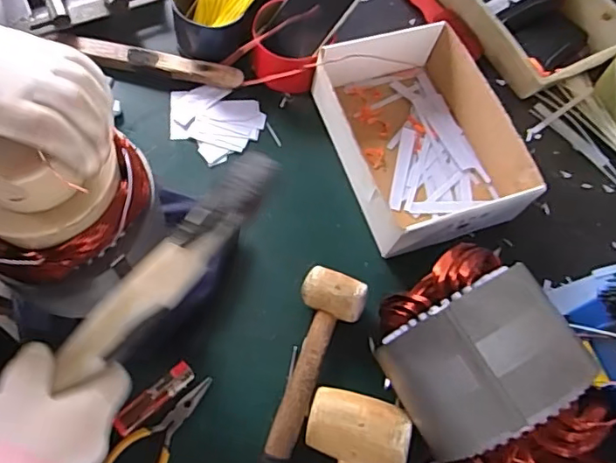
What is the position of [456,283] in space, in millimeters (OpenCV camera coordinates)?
(125, 42, 470)

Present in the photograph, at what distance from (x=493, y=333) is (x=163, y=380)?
0.311 m

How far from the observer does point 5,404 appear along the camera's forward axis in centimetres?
32.6

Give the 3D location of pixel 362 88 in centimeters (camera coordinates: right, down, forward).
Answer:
(7.1, -18.8, 70.1)

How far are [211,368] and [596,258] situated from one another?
0.459 m

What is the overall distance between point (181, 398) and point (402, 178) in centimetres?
35.1

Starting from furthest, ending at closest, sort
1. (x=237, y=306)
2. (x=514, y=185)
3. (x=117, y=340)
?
(x=514, y=185), (x=237, y=306), (x=117, y=340)

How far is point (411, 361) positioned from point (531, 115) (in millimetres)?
426

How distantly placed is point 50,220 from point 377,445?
330 mm

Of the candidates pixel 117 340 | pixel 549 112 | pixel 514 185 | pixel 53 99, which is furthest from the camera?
pixel 549 112

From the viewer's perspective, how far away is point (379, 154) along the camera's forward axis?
661mm

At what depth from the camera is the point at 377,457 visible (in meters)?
0.495

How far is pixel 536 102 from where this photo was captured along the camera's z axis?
734mm

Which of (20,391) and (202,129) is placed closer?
(20,391)

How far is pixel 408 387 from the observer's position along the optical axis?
48.9cm

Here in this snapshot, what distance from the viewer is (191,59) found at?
2.189 feet

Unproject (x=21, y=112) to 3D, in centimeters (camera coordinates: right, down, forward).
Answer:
(-16.8, -7.0, 30.3)

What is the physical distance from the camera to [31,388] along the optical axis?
340 millimetres

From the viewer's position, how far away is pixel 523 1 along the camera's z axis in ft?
2.433

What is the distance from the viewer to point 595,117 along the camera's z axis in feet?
2.358

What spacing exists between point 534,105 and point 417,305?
0.408 meters

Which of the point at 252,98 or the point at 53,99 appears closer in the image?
the point at 53,99

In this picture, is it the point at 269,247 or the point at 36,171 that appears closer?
the point at 36,171
